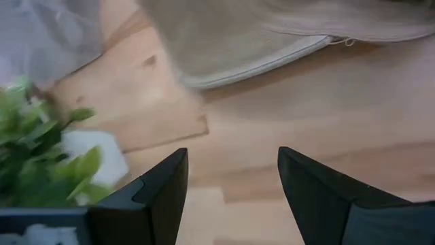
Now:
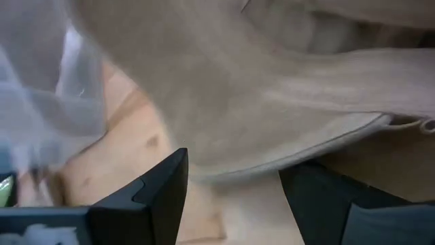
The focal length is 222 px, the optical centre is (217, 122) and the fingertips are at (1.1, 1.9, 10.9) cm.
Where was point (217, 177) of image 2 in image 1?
[208, 82]
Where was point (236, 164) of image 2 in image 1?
[223, 73]
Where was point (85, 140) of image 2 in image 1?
[80, 59]
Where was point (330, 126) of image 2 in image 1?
[296, 43]
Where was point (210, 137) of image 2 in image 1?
[204, 55]
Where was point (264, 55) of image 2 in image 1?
out of view
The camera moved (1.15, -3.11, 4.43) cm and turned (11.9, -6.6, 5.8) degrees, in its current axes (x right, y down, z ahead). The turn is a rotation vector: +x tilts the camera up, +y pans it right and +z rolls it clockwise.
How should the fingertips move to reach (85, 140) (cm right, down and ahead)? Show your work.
In image 1: (80, 59)
Lens distortion: small
Corrected for the turn = (80, 59) rotated by (-11.9, 6.6, -5.8) degrees = (114, 120)
Parallax in x = 114 - 85 = 29 px
Pixels from centre = 114 - 217 = -103 px
Depth = (focal length · move right - pixels from centre · move ahead) / parallax = (222 · 1.15 - (-103) · 4.43) / 29 = (255.3 - (-456.29)) / 29 = 711.59 / 29 = 24.5 cm
Right of the camera = (x - centre x) · depth / focal length = (85 - 217) · 24.5 / 222 = -14.6 cm
Down from the camera = (y - centre y) · depth / focal length = (140 - 122) · 24.5 / 222 = 2.0 cm
From the fingertips = (right, down, depth) - fingertips = (-14.6, 2.0, 24.5) - (1.1, 1.9, 10.9) = (-15.7, 0.1, 13.6) cm
Between the fingers? no
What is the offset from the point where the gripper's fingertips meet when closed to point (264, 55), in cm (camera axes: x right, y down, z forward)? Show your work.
In image 1: out of view, so can't triangulate
Depth ≈ 11.1 cm
Right of the camera = (x - centre x) · depth / focal length = (264 - 217) · 11.1 / 222 = 2.3 cm
Down from the camera = (y - centre y) · depth / focal length = (55 - 122) · 11.1 / 222 = -3.3 cm
From the fingertips = (right, down, depth) - fingertips = (2.3, -3.3, 11.1) - (1.1, 1.9, 10.9) = (1.2, -5.2, 0.2) cm
Between the fingers? no
